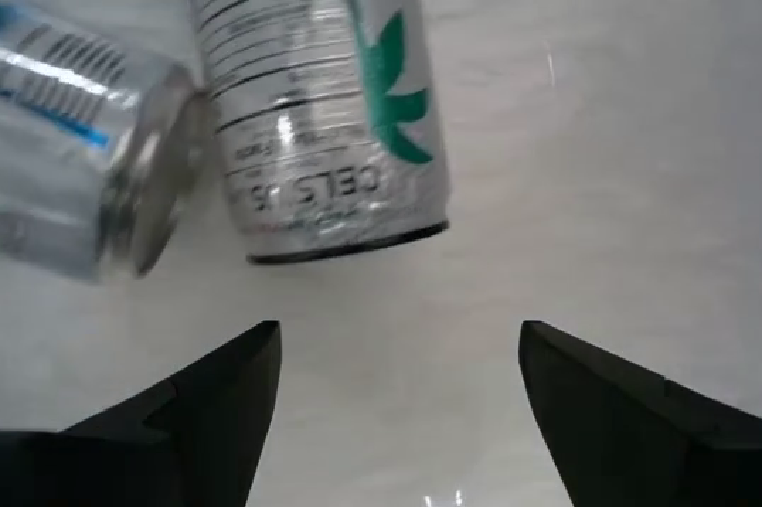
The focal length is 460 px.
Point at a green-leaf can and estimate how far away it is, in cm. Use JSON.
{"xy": [325, 129], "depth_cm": 9.0}
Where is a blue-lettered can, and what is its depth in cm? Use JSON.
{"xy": [27, 142], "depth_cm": 8.5}
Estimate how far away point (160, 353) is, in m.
0.15
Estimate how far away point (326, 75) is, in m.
0.09
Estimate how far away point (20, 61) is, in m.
0.09
